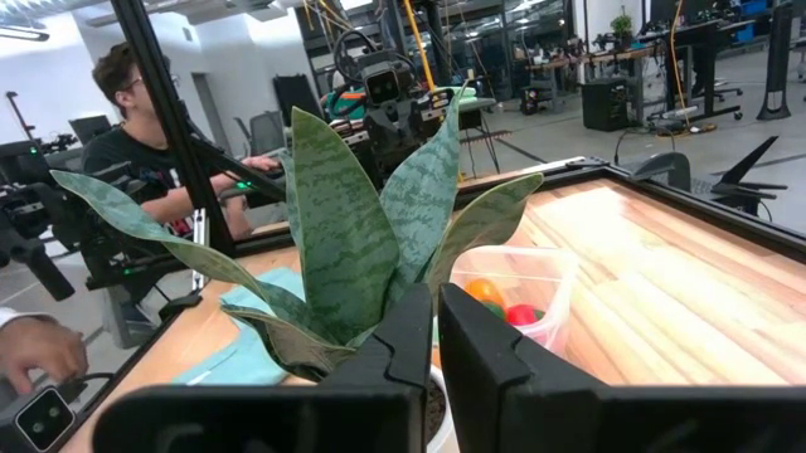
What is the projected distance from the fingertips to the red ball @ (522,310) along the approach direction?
Around 205 mm.
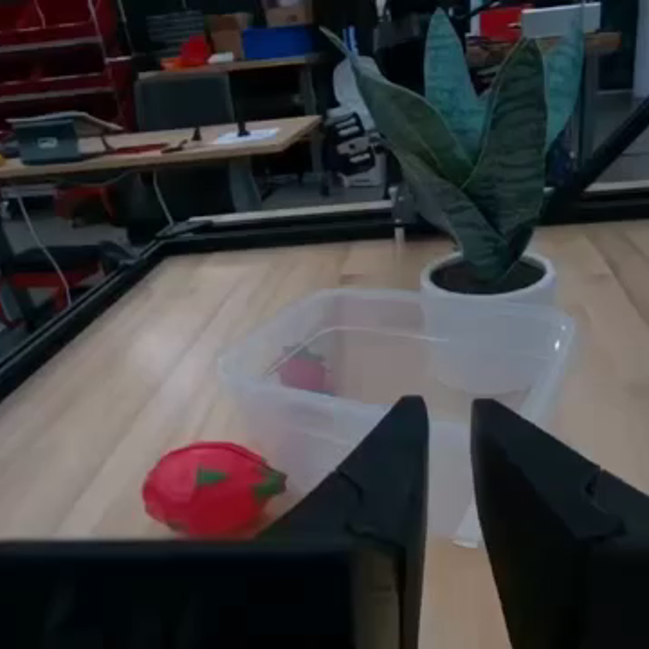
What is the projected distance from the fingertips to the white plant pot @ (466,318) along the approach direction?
Around 255 mm.
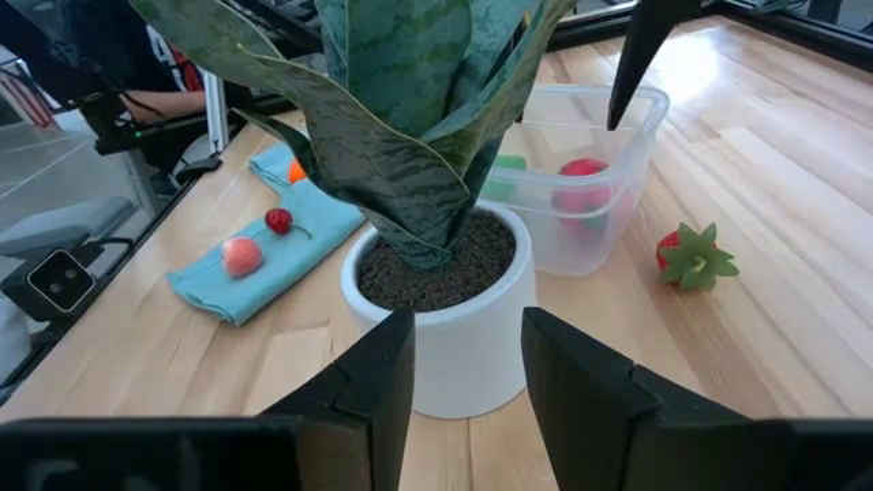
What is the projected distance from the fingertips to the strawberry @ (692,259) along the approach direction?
Around 136 mm.
